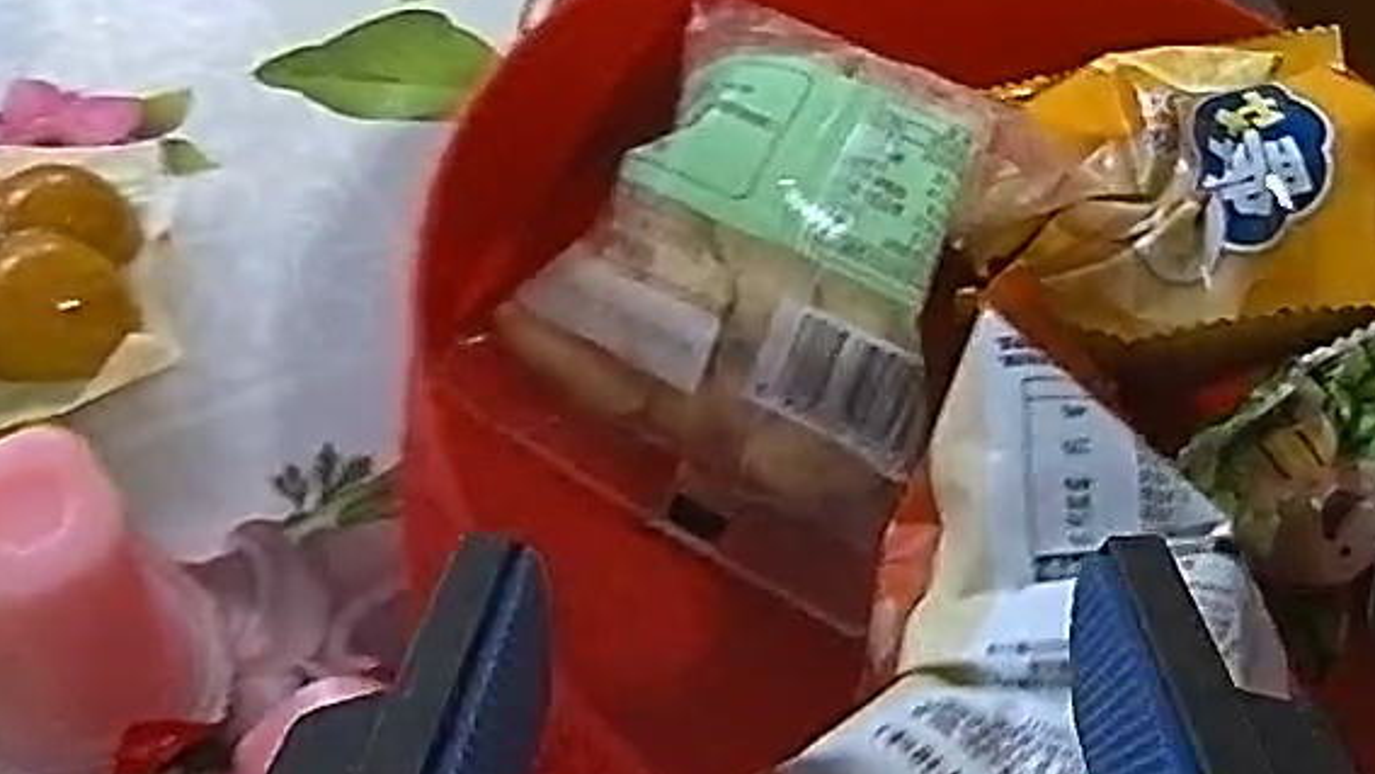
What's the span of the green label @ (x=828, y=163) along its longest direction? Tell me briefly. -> Roughly 44 mm at its longest.
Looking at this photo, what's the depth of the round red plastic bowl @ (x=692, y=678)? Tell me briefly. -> Depth: 216 mm.
